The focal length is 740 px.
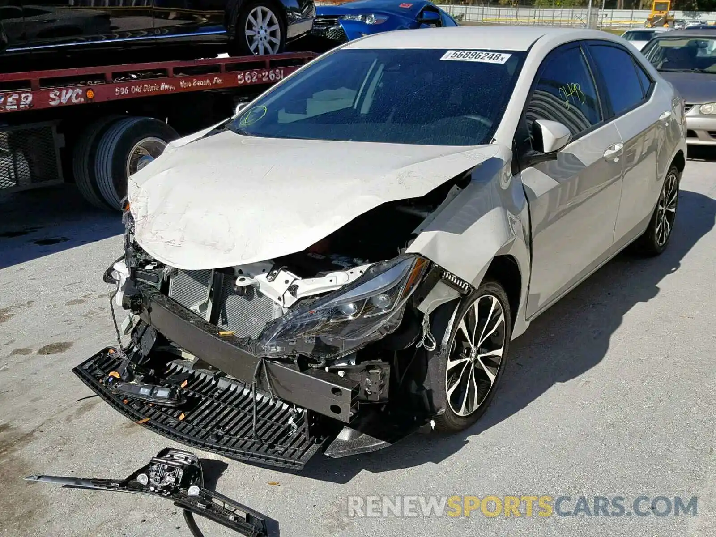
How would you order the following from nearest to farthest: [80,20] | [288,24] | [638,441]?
[638,441] → [80,20] → [288,24]

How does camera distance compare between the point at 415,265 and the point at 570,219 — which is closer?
the point at 415,265

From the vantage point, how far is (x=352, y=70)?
4535 millimetres

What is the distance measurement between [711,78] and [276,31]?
20.3 ft

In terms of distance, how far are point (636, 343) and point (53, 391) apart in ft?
11.1

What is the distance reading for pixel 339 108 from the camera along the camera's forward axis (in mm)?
4297

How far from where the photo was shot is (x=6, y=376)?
4062mm

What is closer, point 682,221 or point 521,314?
point 521,314

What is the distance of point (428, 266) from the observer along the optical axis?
297 cm

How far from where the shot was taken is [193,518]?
2.87 m

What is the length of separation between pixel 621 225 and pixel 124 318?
3268 mm

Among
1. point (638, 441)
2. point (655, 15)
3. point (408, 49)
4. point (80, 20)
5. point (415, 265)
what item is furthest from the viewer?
point (655, 15)

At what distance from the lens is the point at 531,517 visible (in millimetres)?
2979

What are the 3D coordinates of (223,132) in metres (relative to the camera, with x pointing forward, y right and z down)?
(4.43, -0.80, -0.81)

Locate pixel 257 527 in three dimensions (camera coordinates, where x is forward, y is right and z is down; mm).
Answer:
(2797, -378, 977)

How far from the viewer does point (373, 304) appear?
9.39 feet

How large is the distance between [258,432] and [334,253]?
33.6 inches

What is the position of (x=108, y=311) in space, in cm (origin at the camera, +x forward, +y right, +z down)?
(494, -166, 29)

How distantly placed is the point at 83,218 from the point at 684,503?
6000 millimetres

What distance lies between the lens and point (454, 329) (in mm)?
3199

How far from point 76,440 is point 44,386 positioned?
632 mm

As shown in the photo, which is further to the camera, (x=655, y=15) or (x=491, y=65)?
(x=655, y=15)

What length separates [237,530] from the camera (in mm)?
2764
